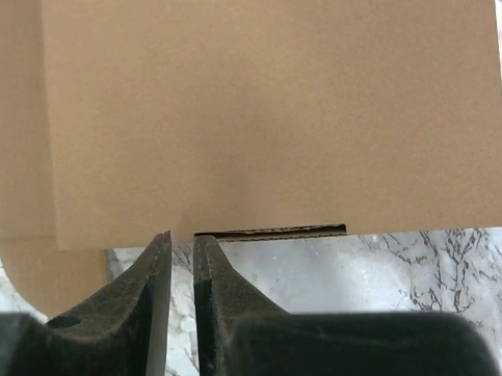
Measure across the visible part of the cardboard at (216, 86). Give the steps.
Actual span ~ 18.3 cm
Endpoints: (47, 95), (499, 71)
Span in the image = sqrt((499 - 47)**2 + (95 - 71)**2) = 453 px
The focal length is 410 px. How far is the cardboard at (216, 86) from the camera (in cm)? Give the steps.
Distance from the camera = focal length * actual span / span in the image = 410 * 18.3 / 453 = 16.6 cm
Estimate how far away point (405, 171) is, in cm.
16.0
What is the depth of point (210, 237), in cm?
14.0
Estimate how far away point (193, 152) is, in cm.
16.8
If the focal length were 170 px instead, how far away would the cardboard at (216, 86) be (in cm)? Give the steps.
Distance from the camera = focal length * actual span / span in the image = 170 * 18.3 / 453 = 6.9 cm
